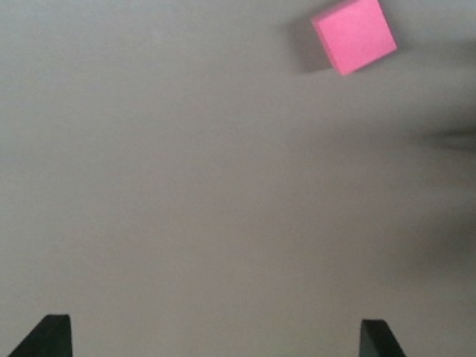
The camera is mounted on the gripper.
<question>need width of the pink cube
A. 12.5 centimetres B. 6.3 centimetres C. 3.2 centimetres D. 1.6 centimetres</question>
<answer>B.</answer>
